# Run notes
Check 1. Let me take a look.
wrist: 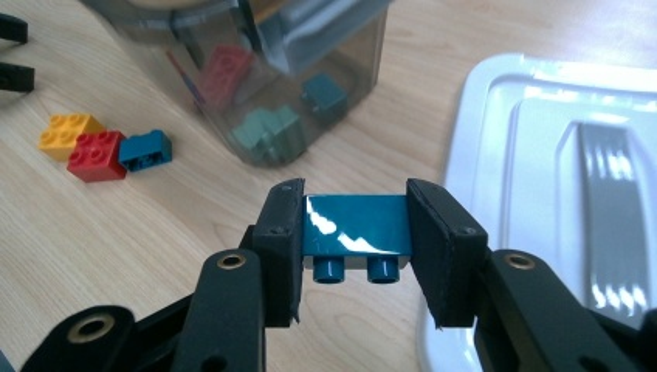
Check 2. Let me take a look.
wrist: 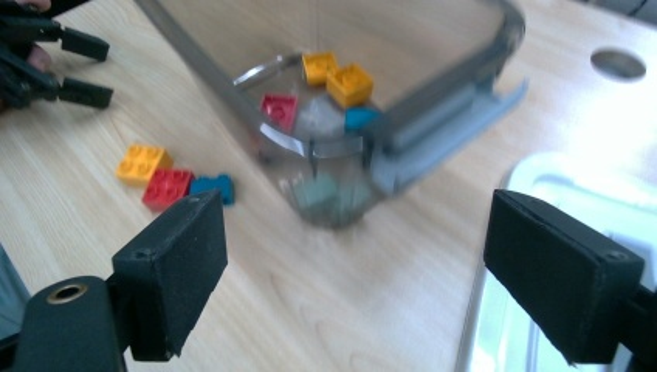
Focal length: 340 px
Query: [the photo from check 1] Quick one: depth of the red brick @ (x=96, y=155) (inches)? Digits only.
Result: 9.2
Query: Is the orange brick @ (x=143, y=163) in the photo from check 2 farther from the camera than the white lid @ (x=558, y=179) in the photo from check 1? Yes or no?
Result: Yes
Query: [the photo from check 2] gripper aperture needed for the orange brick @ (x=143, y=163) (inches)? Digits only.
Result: 1.7
